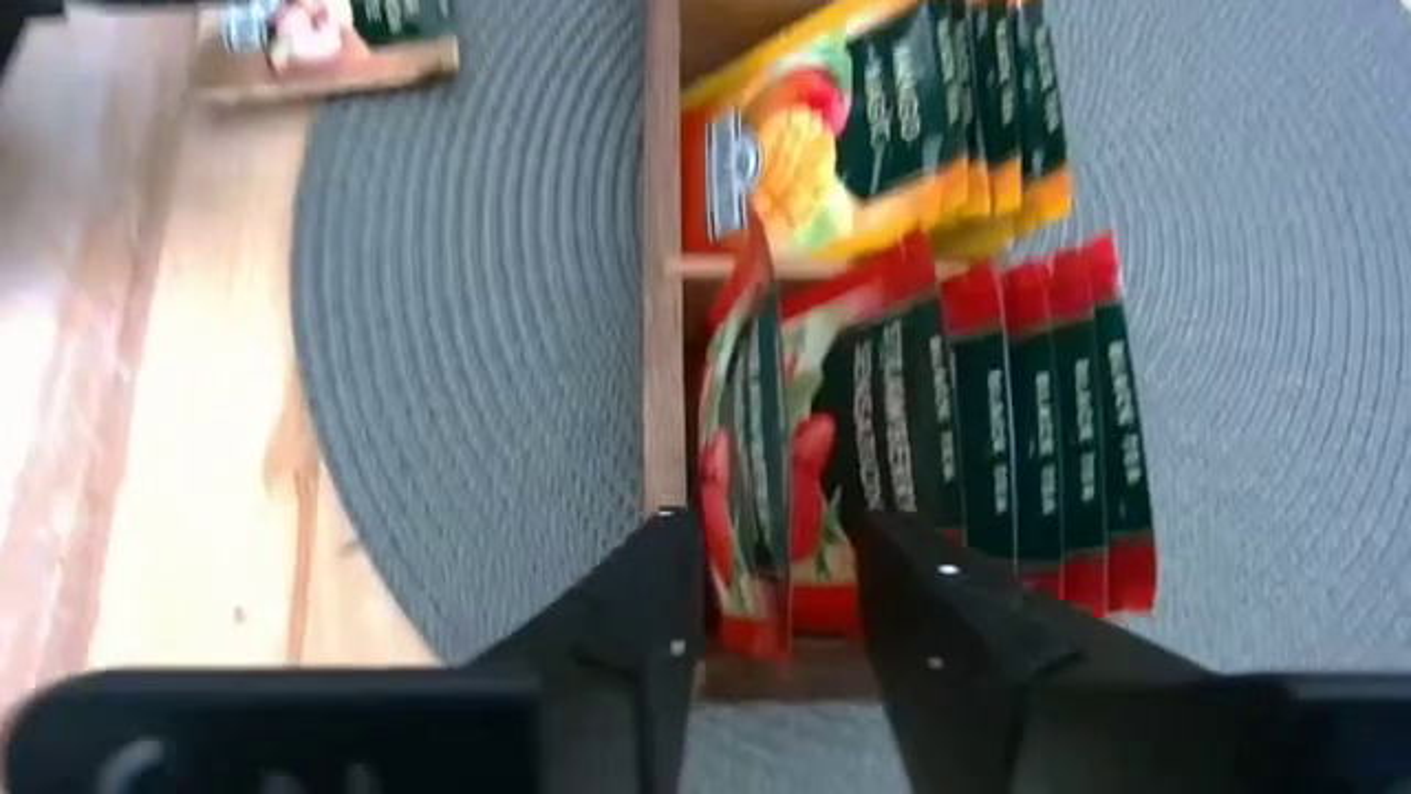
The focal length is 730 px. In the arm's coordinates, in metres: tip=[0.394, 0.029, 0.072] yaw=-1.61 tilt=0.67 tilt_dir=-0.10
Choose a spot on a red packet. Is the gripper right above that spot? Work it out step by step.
Red packet: pixel (761, 473)
Spot straight below the gripper: (776, 525)
Gap right in the picture ~ -0.002 m
Gap up in the picture ~ 0.008 m
Picture right, in the arm's axes = (cos(yaw), sin(yaw)) = (cos(-1.61), sin(-1.61)) = (-0.039, -0.999)
Picture up, in the arm's axes = (-sin(yaw), cos(yaw)) = (0.999, -0.039)
Move = gap right * picture right + gap up * picture up = -0.002 * (-0.039, -0.999) + 0.008 * (0.999, -0.039) = (0.008, 0.002) m
Goal = tip + move = (0.394, 0.029) + (0.008, 0.002) = (0.402, 0.031) m
Length of the move = sqrt(0.008**2 + 0.002**2) = 0.008 m
Lined up (within 0.02 m)? 0.008 < 0.02, so yes
